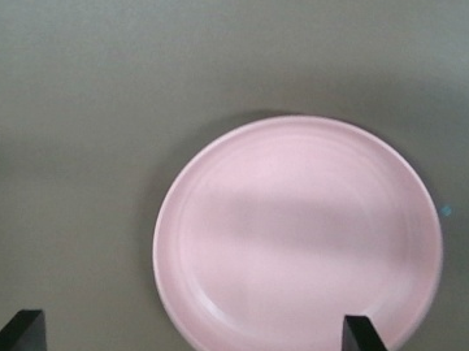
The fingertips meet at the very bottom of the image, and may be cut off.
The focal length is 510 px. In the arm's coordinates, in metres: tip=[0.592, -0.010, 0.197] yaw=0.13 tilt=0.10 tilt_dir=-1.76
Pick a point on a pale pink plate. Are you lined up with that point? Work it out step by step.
Pale pink plate: at (296, 248)
Going straight down, the gripper lands at: (220, 187)
Error right in the image ~ 0.055 m
Error up in the image ~ -0.049 m
Image right, in the arm's axes = (cos(yaw), sin(yaw)) = (cos(0.13), sin(0.13)) = (0.992, 0.130)
Image up, in the arm's axes = (-sin(yaw), cos(yaw)) = (-0.130, 0.992)
Move = error right * image right + error up * image up = 0.055 * (0.992, 0.130) + (-0.049) * (-0.130, 0.992) = (0.061, -0.041) m
New position = tip + move = (0.592, -0.010) + (0.061, -0.041) = (0.653, -0.051) m
Length of the move = sqrt(0.061**2 + (-0.041)**2) = 0.073 m
Lined up (within 0.02 m)? 0.073 >= 0.02, so no
